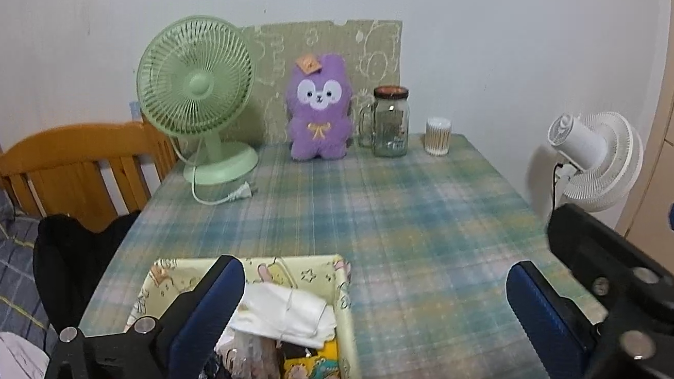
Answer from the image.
If the picture stays fixed, which way must the frame move to put the green fan in the centre, left or right?
A: right B: left

B

Suppose the brown lid is dragged straight away from the green fan. Which way does it move in the camera's view, right or left?
A: right B: left

A

